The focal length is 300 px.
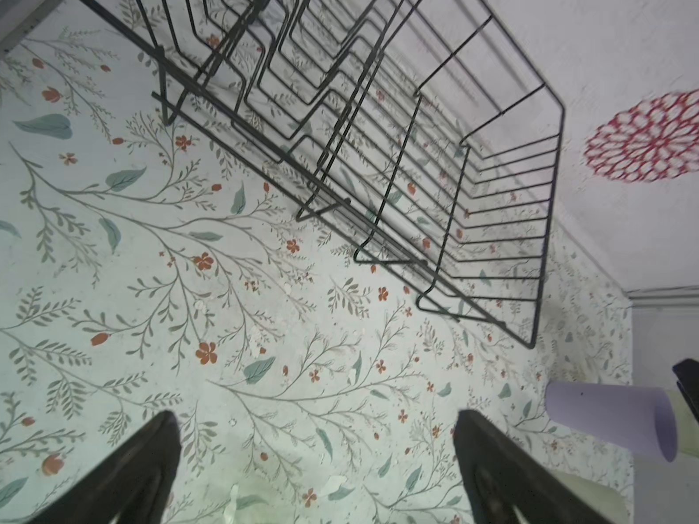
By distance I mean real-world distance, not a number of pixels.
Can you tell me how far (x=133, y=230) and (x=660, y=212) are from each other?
857mm

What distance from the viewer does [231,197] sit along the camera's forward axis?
0.280m

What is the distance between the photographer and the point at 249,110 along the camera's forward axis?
30.3cm

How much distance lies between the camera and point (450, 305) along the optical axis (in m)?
0.433

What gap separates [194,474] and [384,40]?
0.546 metres

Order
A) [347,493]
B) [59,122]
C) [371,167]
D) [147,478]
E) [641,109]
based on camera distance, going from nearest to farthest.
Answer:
[147,478]
[59,122]
[347,493]
[371,167]
[641,109]

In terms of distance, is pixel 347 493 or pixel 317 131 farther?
pixel 317 131

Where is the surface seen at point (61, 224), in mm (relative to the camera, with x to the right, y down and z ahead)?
(-219, -27, 204)

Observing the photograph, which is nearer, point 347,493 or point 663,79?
point 347,493

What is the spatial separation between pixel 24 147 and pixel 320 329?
0.283 meters

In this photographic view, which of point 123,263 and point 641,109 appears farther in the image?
point 641,109

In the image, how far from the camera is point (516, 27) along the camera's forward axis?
42.3 cm

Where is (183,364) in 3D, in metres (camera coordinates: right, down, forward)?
(-0.141, 0.081, 0.238)

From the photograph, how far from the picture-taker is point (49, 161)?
0.672 ft

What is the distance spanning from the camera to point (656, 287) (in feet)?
2.640

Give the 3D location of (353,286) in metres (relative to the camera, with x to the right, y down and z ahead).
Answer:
(0.002, 0.027, 0.345)

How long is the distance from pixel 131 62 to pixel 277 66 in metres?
0.146

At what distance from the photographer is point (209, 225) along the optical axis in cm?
26.5

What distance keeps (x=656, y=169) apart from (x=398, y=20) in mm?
488

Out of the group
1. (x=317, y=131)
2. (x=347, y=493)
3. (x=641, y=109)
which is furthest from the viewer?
(x=641, y=109)

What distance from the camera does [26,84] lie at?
0.203 m

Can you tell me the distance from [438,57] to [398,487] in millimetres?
562

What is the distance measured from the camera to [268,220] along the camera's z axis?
29.8 centimetres
